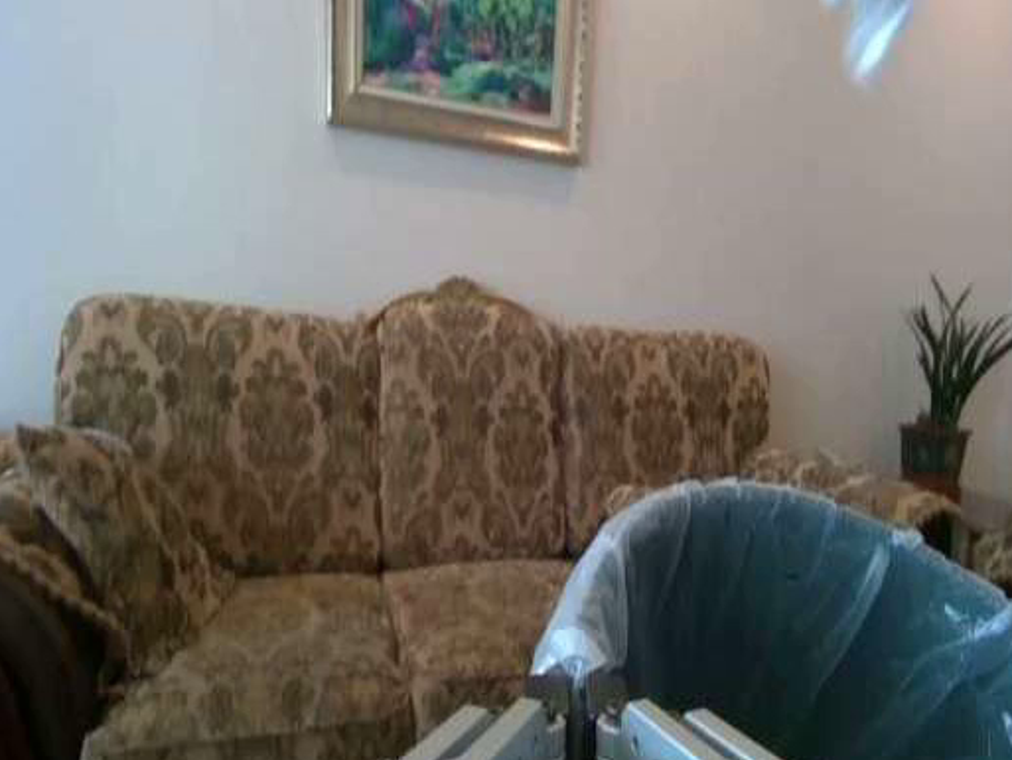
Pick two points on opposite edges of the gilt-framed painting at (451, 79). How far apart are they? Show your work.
Physical span: about 81.4 cm
Opposite edges: (326, 79), (584, 79)
Span in pixels = 584 - 326 = 258 px
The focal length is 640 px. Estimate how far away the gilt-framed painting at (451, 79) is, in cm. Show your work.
Depth = focal length * physical span / span in pixels = 640 * 81.4 / 258 = 201.9 cm
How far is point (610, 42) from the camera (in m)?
2.154
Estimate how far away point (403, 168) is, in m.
1.977
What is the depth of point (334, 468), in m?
1.671
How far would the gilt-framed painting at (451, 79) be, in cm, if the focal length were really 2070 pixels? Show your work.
Depth = focal length * physical span / span in pixels = 2070 * 81.4 / 258 = 653.1 cm
